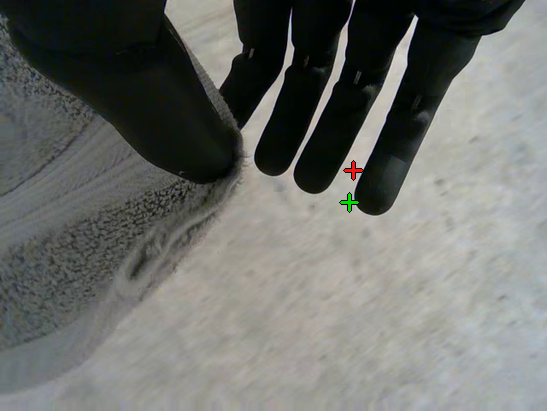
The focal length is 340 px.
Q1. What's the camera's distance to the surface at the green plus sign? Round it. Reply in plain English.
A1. The surface at the green plus sign lies at roughly 56 centimetres from the camera.

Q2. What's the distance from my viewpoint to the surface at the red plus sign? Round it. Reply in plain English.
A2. From where the picture was taken, the surface at the red plus sign is about 56 centimetres away.

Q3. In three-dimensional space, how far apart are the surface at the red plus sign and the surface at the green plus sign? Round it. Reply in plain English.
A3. Straight-line distance, the surface at the red plus sign to the surface at the green plus sign: 5 centimetres.

